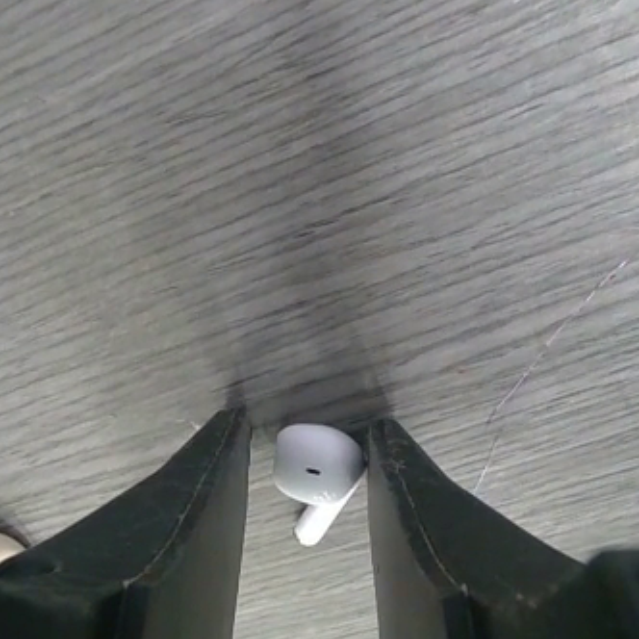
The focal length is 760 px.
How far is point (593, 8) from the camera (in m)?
0.110
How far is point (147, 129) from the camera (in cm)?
12.1
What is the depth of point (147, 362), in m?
0.143
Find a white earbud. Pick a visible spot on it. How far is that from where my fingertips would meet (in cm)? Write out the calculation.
Where the fingertips would meet: at (304, 440), depth ≈ 14.9 cm
White earbud: at (318, 464), depth ≈ 14.5 cm
Ahead = object depth − fingertip depth = 14.5 − 14.9 = -0.4 cm
Right of the fingertips ≈ 0.3 cm
Down from the fingertips ≈ 0.4 cm
Distance = √(ahead² + right² + down²) = √((-0.4)² + 0.3² + 0.4²) = 0.6 cm
